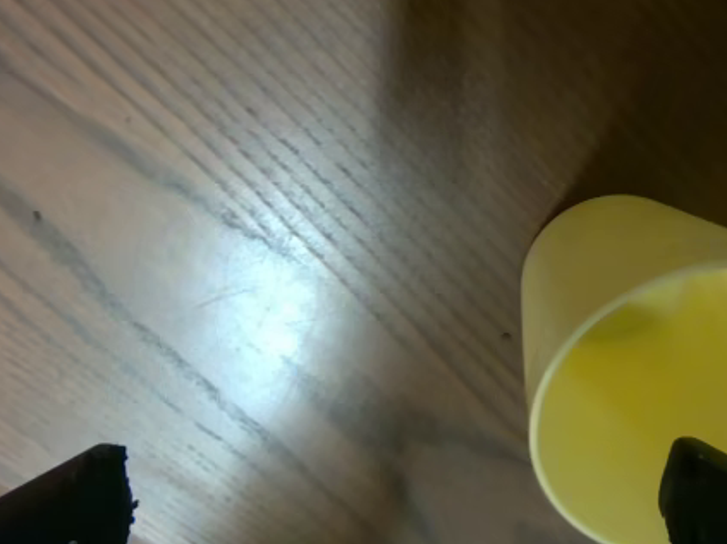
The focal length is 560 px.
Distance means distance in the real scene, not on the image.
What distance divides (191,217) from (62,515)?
0.129 metres

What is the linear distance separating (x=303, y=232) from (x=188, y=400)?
9.0cm

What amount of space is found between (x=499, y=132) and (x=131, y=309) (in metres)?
0.149

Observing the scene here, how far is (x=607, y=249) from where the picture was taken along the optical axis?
13.0 cm

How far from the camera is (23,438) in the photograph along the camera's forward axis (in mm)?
247

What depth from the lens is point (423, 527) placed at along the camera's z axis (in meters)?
0.243

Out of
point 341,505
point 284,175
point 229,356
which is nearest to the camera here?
point 284,175

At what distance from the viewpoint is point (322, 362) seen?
21.5 cm

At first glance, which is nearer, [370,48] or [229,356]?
[370,48]

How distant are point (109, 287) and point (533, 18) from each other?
17.3 centimetres

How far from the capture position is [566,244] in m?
0.153

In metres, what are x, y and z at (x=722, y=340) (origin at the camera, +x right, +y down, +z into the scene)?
(0.107, 0.021, 0.162)

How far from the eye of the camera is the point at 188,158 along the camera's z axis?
18.9 centimetres

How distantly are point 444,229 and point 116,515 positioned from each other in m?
0.129

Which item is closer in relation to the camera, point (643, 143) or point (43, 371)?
point (643, 143)

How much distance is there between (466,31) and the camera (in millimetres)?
164

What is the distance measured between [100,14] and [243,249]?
0.280 feet

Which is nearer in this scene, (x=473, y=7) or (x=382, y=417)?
(x=473, y=7)

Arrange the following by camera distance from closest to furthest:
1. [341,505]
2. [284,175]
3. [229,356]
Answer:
[284,175] < [229,356] < [341,505]

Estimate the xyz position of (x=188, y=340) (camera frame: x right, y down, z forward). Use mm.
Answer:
(-67, 27, 218)

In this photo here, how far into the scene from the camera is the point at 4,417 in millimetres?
244

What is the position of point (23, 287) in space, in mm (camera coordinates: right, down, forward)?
(-130, 6, 216)

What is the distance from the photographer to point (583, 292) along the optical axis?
11.7 centimetres
